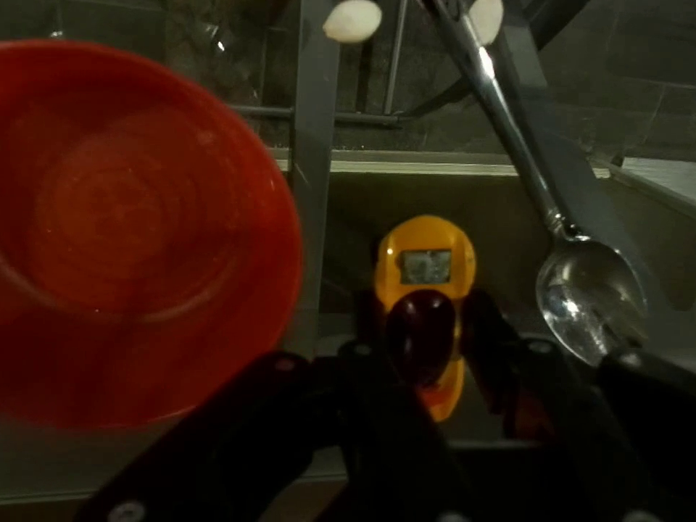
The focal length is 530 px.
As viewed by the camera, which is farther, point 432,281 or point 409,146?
point 409,146

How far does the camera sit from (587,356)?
0.727 ft

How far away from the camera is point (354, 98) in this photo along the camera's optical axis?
92.9 centimetres

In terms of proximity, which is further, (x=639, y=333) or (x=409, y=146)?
(x=409, y=146)

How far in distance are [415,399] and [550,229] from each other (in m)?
0.14

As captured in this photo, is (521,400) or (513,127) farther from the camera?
(513,127)

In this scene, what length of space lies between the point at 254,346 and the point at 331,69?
0.342 ft

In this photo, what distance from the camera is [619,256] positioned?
0.721 feet

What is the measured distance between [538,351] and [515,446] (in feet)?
0.11

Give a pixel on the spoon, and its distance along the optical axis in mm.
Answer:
[531, 164], 205 mm

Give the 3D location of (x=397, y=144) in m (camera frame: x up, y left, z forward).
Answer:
(0.213, -0.090, 0.978)

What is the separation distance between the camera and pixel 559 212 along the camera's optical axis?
212 millimetres

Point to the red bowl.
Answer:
(106,217)

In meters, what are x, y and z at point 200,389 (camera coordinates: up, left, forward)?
(-0.049, 0.056, 0.198)

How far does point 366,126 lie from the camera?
0.95m

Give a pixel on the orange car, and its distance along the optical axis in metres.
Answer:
(427,283), 0.161 metres

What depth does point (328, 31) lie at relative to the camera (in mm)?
178

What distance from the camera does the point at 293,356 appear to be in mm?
121

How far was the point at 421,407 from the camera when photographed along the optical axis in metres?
0.10

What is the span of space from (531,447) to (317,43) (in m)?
0.15
